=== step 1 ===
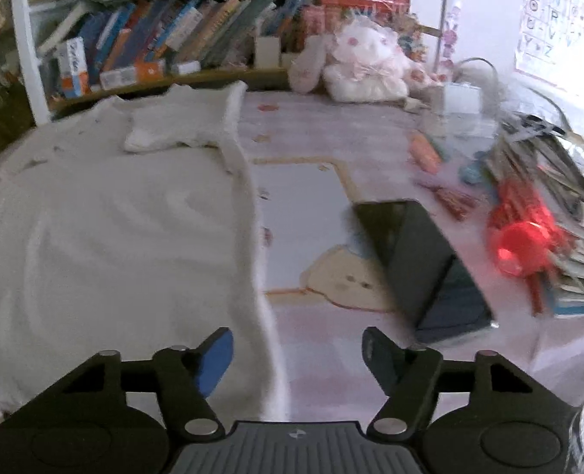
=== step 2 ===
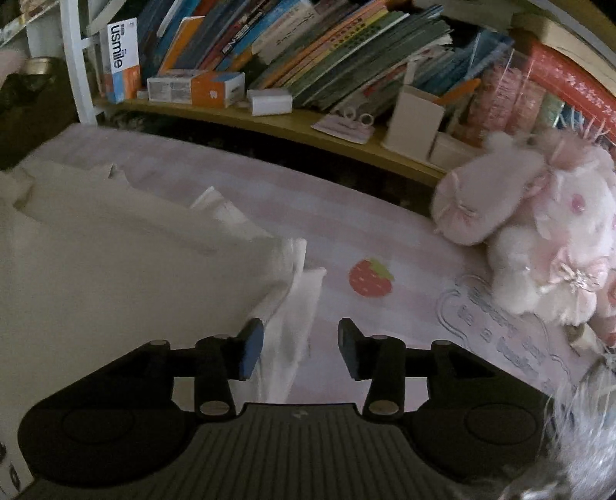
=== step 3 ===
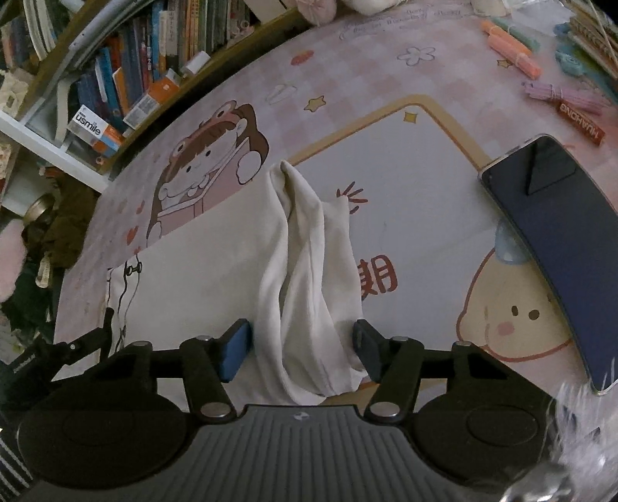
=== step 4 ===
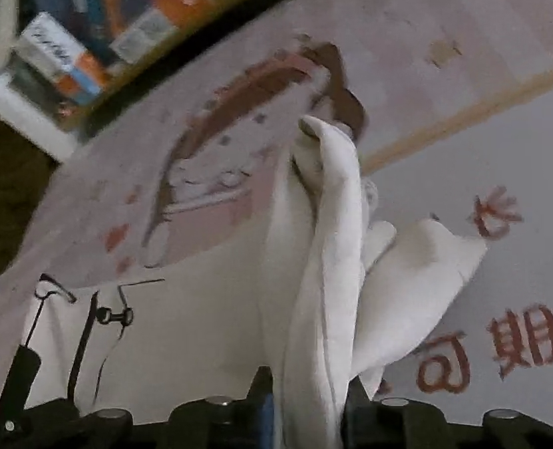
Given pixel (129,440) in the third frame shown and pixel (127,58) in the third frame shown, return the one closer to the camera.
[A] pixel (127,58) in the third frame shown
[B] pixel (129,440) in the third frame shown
[B] pixel (129,440) in the third frame shown
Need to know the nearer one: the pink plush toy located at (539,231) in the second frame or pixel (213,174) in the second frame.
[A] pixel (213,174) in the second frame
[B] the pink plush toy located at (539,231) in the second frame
[B] the pink plush toy located at (539,231) in the second frame
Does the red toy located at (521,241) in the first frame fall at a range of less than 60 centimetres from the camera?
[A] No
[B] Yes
[B] Yes
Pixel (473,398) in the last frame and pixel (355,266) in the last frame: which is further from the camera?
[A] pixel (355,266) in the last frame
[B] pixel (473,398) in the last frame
[B] pixel (473,398) in the last frame
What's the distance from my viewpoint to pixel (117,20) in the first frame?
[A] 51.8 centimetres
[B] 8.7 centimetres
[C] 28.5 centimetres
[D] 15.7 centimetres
[A] 51.8 centimetres
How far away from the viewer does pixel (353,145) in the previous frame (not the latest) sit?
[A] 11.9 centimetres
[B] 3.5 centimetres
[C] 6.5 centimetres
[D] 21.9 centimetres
[D] 21.9 centimetres
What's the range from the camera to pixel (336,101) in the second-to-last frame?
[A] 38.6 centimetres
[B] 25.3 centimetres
[B] 25.3 centimetres
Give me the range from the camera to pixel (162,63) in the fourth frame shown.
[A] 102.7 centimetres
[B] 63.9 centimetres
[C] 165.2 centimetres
[B] 63.9 centimetres
